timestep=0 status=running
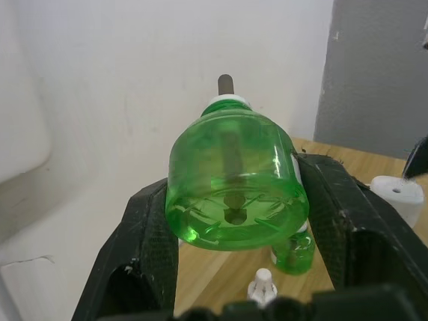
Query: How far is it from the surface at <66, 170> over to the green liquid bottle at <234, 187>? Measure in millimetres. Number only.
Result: 180
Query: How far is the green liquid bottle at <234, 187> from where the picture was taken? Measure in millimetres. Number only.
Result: 77
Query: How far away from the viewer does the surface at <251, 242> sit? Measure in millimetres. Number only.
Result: 96
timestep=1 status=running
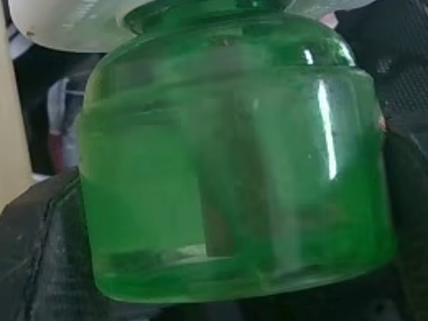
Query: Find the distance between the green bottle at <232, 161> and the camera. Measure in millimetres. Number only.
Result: 77
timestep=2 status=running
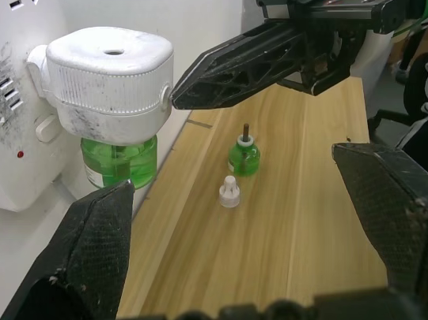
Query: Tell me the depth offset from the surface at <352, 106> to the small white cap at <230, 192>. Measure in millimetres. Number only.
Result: -191
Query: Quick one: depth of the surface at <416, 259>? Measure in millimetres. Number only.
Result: 65
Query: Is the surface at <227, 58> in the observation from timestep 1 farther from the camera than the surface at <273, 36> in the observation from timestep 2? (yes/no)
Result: No
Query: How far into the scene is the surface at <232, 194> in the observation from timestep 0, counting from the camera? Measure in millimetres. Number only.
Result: 79
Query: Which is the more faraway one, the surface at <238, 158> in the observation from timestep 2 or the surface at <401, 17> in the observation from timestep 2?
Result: surface at <238, 158> in the observation from timestep 2
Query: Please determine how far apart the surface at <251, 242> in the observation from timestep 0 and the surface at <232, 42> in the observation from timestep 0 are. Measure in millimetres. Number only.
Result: 320
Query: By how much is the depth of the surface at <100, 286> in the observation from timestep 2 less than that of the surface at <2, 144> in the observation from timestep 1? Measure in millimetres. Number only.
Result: 187
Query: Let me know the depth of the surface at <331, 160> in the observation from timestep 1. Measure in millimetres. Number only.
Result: 80
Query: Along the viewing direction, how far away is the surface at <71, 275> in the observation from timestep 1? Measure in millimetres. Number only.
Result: 82
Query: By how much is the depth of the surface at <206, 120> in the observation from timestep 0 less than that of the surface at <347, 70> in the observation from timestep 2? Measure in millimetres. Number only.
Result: 79
